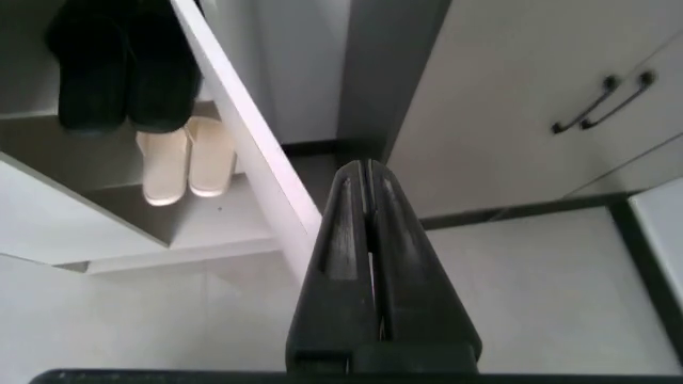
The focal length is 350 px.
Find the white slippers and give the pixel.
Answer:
(188,160)

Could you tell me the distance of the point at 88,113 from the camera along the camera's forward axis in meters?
0.420

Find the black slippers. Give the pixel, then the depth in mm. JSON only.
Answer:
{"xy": [122, 69], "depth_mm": 430}

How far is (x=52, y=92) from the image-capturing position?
17.40 inches

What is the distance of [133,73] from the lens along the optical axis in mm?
437

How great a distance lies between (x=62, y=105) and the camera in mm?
419

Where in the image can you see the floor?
[534,278]

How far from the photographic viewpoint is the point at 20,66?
1.423 feet
